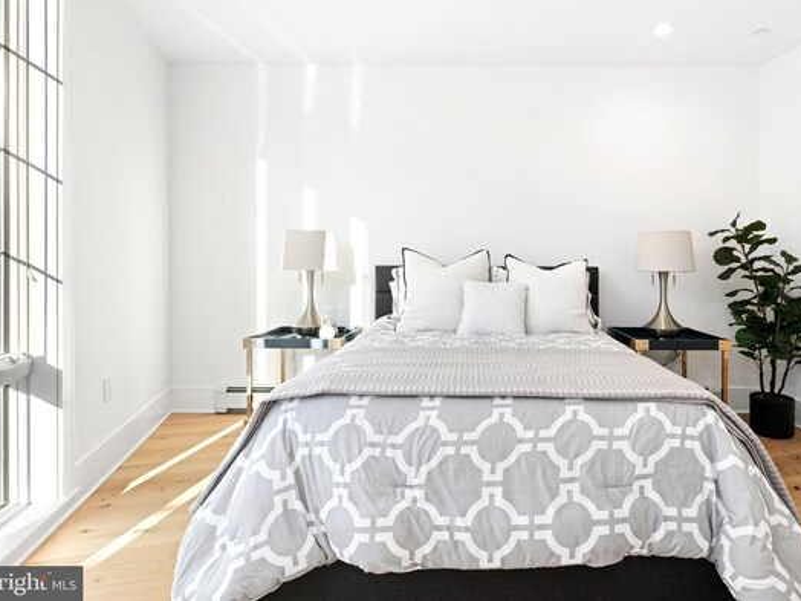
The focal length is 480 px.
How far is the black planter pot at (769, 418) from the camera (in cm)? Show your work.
Edge pixels: (771, 393), (771, 438)
True size ≈ 29.0 cm
Apparent size = 438 - 393 = 45 px
Depth = focal length × true size / apparent size = 480 × 29.0 / 45 = 309.3 cm
